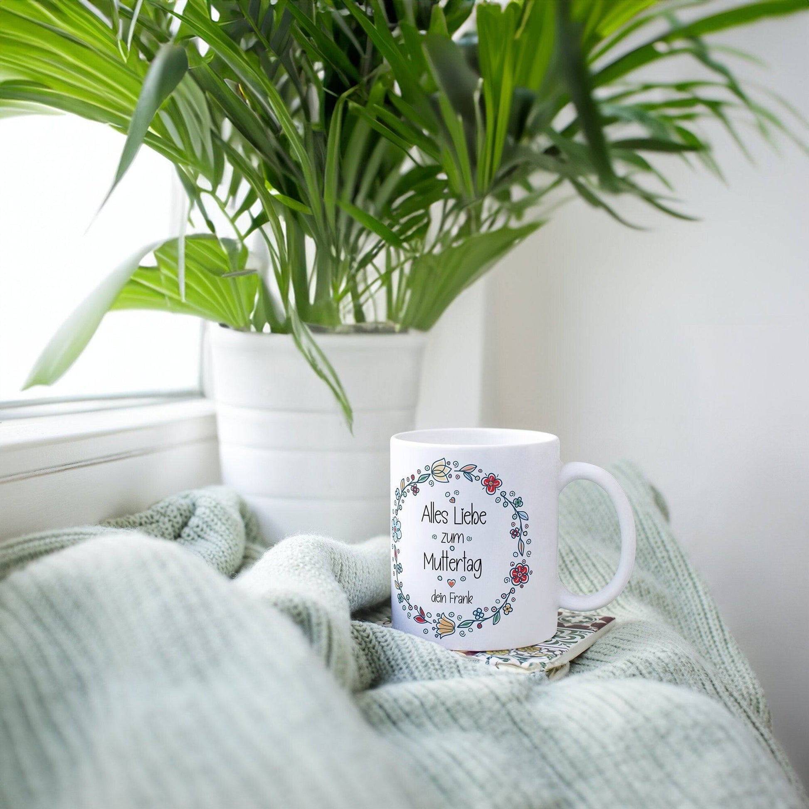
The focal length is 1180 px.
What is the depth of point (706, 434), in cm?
91.0
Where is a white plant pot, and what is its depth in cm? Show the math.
Location: (313, 428)
Edge pixels: (316, 336), (319, 533)
Size in pixels = √((319 − 316)² + (533 − 336)²) = 197 px
Actual size ≈ 11.4 cm
Depth = focal length × actual size ÷ size in pixels = 1180 × 11.4 ÷ 197 = 68.3 cm
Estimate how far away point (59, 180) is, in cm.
73.9
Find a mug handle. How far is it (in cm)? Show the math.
Location: (625, 537)
Edge pixels: (599, 466), (603, 605)
Size in pixels = √((603 − 599)² + (605 − 466)²) = 139 px
Actual size ≈ 6.6 cm
Depth = focal length × actual size ÷ size in pixels = 1180 × 6.6 ÷ 139 = 56.0 cm
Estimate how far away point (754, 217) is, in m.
0.867
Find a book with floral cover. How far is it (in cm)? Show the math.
Location: (539, 654)
Edge pixels: (360, 617), (603, 634)
Size in pixels = √((603 − 360)² + (634 − 617)²) = 244 px
Actual size ≈ 11.1 cm
Depth = focal length × actual size ÷ size in pixels = 1180 × 11.1 ÷ 244 = 53.7 cm
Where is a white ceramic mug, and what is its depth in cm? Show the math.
Location: (485, 536)
Edge pixels: (451, 431), (522, 644)
Size in pixels = √((522 − 451)² + (644 − 431)²) = 225 px
Actual size ≈ 10.2 cm
Depth = focal length × actual size ÷ size in pixels = 1180 × 10.2 ÷ 225 = 53.5 cm
